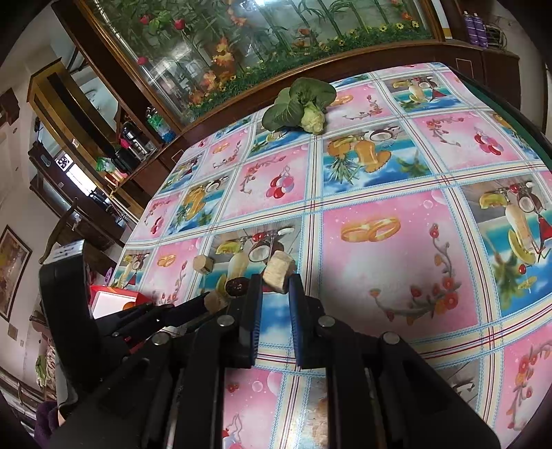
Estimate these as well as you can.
In terms of distance to the camera, which is greater: the pale cut chunk or the red-and-white box?
Answer:
the red-and-white box
What is the true 3D distance from the red-and-white box at (x=110, y=298) to the pale cut chunk at (x=279, y=272)? Round it.
Answer:
39 centimeters
